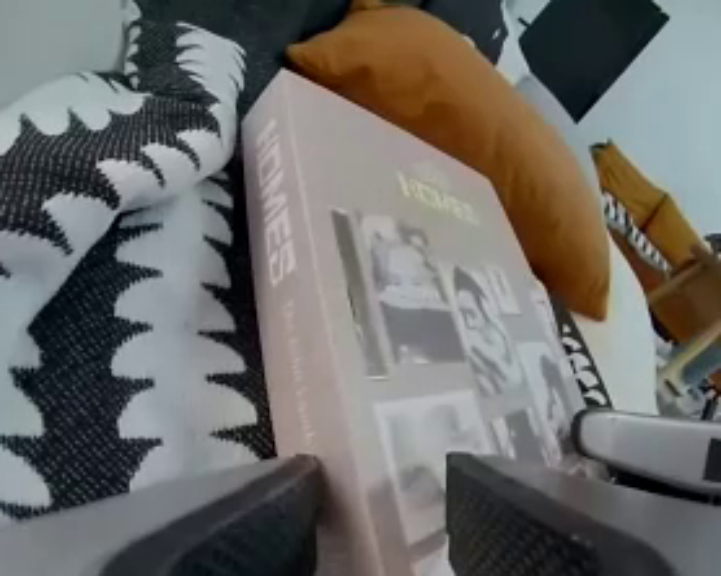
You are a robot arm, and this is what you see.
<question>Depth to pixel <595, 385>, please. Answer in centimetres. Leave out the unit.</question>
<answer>29.5</answer>
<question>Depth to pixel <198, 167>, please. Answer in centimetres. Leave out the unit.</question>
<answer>12.2</answer>
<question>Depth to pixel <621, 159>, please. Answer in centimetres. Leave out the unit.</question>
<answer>207.8</answer>
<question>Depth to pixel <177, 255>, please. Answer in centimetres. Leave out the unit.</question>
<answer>12.5</answer>
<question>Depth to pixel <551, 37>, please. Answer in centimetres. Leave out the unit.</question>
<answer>128.2</answer>
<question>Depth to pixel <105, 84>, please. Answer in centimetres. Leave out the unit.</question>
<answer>13.1</answer>
